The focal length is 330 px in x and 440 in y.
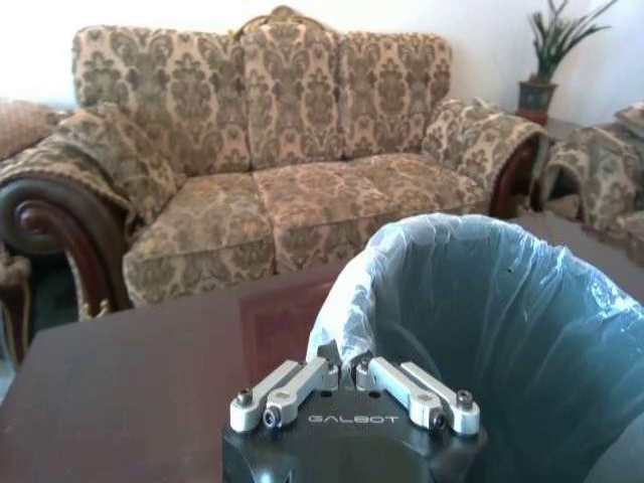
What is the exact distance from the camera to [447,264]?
307 mm

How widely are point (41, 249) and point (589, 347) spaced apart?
1386 millimetres

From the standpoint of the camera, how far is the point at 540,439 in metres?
0.274

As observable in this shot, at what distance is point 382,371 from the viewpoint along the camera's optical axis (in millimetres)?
171

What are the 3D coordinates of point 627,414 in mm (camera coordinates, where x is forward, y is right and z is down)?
(226, 211, 90)

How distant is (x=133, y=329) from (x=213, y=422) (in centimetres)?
32.4

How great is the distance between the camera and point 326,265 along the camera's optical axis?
0.960 meters

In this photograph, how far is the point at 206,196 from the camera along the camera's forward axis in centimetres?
140.1

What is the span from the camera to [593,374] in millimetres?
244

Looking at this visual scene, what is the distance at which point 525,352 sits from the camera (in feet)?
0.931

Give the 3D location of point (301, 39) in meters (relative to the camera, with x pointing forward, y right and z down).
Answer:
(1.709, -0.125, -0.798)

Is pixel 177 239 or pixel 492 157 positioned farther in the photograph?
pixel 492 157

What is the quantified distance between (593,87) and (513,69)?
93.6 cm

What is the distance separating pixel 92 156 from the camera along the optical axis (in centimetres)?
114.7

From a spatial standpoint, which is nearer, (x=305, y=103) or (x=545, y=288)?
(x=545, y=288)

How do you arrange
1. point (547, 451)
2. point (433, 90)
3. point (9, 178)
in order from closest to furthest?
point (547, 451)
point (9, 178)
point (433, 90)

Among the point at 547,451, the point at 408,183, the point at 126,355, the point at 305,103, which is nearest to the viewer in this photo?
the point at 547,451

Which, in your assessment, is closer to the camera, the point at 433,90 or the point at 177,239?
the point at 177,239

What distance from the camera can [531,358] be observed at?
28.0 centimetres

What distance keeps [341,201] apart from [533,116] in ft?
6.160

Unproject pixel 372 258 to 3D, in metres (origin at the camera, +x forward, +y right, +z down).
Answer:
(0.270, 0.039, 0.009)

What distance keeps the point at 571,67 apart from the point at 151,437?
349.6cm

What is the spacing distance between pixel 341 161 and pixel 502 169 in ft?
2.683
